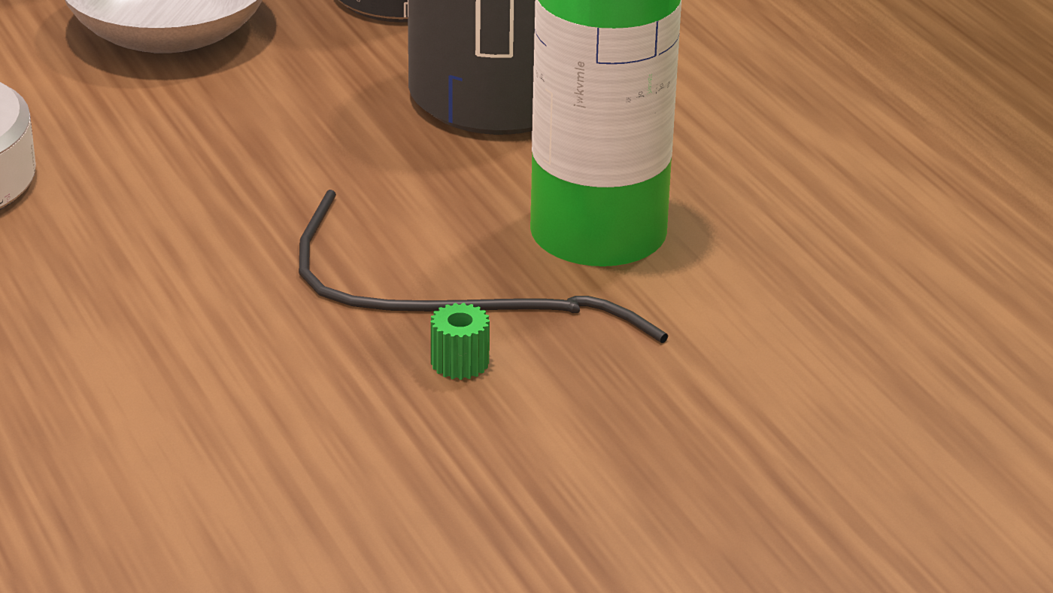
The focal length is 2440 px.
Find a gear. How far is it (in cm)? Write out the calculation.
Position in the image: (459, 341)
Edges: (459, 305), (459, 379)
Size in the image = 379 - 305 = 74 px
True size ≈ 3.0 cm
Distance = focal length · true size / size in the image = 2440 · 3.0 / 74 = 98.9 cm
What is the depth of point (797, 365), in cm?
98.8
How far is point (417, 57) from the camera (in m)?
1.128
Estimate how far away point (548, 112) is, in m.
1.014
